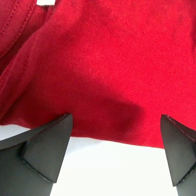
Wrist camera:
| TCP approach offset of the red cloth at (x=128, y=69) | 29mm |
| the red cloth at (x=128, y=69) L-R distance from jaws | Right by 12mm |
